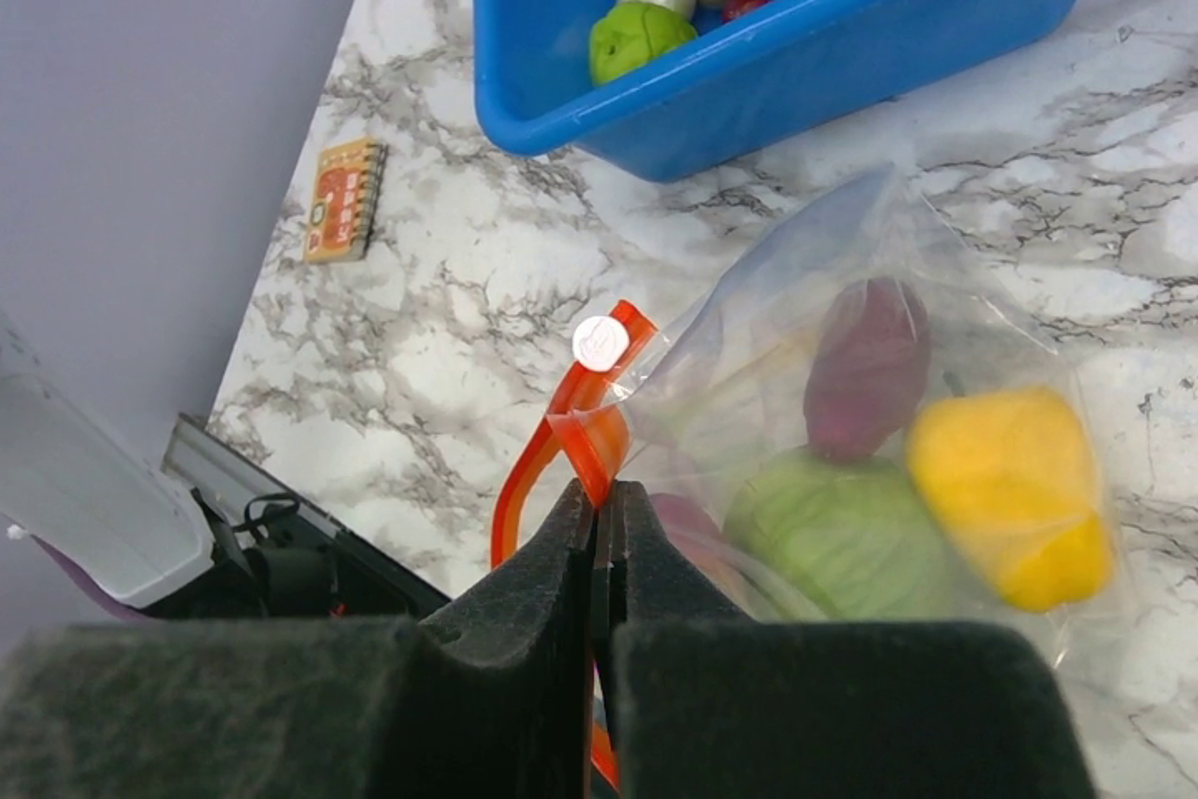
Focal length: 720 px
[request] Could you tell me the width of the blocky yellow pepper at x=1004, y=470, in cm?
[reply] 7.0 centimetres.
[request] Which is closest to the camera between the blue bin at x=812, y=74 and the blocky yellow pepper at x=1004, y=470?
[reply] The blocky yellow pepper.
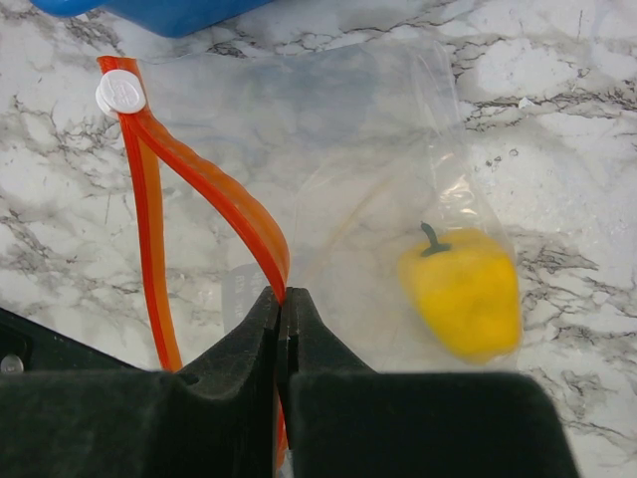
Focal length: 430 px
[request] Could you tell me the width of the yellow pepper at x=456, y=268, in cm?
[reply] 7.1 centimetres.
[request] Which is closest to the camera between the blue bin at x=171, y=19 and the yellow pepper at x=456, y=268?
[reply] The yellow pepper.
